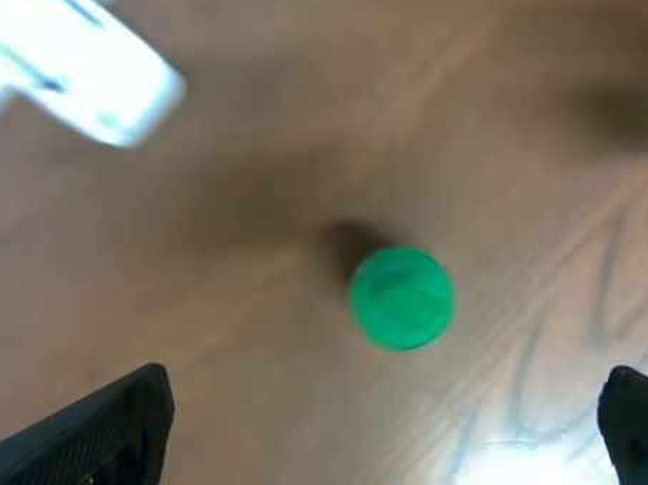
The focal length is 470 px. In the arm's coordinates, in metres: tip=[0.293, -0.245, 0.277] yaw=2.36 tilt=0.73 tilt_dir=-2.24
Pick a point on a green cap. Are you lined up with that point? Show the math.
Green cap: pixel (401, 297)
Spot straight below the gripper: (413, 365)
Offset right in the image ≈ -0.005 m
Offset up in the image ≈ 0.042 m
Image right, in the arm's axes = (cos(yaw), sin(yaw)) = (cos(2.36), sin(2.36)) = (-0.710, 0.704)
Image up, in the arm's axes = (-sin(yaw), cos(yaw)) = (-0.704, -0.710)
Move = offset right × image right + offset up × image up = -0.005 × (-0.710, 0.704) + 0.042 × (-0.704, -0.710) = (-0.026, -0.033) m
Goal = tip + move = (0.293, -0.245) + (-0.026, -0.033) = (0.267, -0.278) m
Distance to move = √((-0.026)² + (-0.033)²) = 0.042 m
Lined up (within 0.02 m)? 0.042 ≥ 0.02, so no
